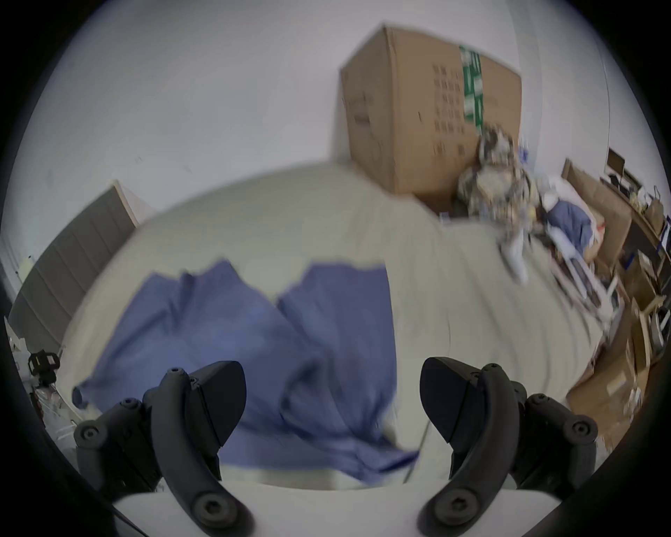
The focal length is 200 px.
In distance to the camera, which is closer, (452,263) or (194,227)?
(452,263)

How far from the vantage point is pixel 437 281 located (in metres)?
0.308

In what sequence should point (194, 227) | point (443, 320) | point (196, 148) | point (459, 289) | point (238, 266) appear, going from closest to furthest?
point (443, 320) → point (459, 289) → point (238, 266) → point (194, 227) → point (196, 148)

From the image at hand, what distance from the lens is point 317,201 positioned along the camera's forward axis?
0.567 meters

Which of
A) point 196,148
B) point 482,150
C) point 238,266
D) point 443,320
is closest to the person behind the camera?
point 443,320

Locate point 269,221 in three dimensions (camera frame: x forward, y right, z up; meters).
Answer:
(0.512, -0.179, 0.131)

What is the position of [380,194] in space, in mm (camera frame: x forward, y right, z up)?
(569, 136, 228)

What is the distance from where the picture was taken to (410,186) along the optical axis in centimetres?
53.4

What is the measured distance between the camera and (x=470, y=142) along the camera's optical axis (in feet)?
1.420

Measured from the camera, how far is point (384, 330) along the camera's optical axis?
0.853 feet

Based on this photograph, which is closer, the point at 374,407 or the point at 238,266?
the point at 374,407

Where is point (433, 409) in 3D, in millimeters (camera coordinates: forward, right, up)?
(74, 48, -68)

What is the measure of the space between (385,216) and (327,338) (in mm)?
333

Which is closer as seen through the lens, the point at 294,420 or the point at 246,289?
the point at 294,420

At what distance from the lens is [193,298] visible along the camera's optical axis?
0.327 m

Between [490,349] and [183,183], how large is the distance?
4.761 feet

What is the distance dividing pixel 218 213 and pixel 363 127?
0.625 metres

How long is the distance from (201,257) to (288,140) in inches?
30.64

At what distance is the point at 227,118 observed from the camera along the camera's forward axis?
2.344ft

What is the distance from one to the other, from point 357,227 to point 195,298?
377 mm

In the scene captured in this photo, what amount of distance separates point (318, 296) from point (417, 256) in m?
0.200

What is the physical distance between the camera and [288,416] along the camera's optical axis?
6.61 inches

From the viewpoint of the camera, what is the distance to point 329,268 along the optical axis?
346 mm
